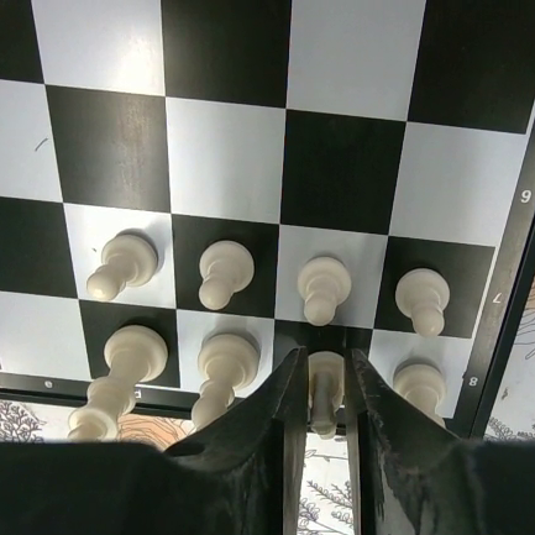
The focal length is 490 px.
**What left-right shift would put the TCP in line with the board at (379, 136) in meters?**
0.015m to the right

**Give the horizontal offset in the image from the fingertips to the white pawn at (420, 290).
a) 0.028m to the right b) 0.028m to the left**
a) 0.028m to the right

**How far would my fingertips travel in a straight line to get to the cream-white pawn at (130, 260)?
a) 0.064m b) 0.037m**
a) 0.064m

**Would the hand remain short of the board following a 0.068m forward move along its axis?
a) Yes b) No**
b) No

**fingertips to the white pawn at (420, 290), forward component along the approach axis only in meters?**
0.010m

